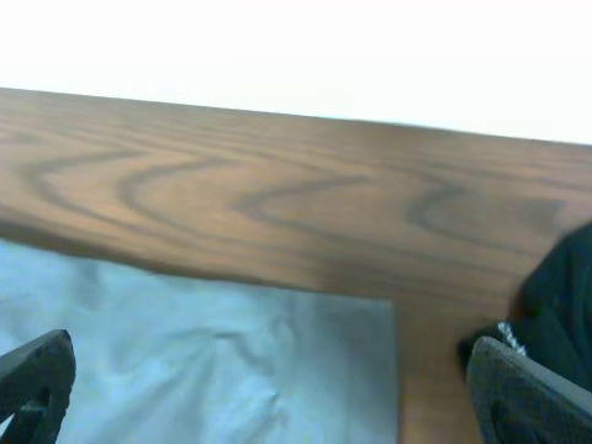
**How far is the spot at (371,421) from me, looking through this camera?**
249 mm

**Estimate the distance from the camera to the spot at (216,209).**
324 mm

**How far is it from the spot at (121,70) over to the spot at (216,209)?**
166 mm

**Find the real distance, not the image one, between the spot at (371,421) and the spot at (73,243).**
256 mm

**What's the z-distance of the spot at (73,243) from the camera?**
309 mm

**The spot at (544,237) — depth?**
311 mm

